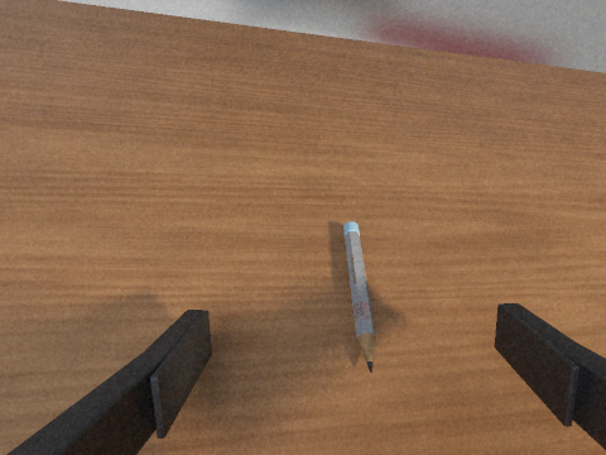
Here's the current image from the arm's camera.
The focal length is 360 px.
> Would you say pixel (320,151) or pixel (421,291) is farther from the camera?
pixel (320,151)
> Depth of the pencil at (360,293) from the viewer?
~0.162 m
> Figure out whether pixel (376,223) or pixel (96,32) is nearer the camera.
pixel (376,223)
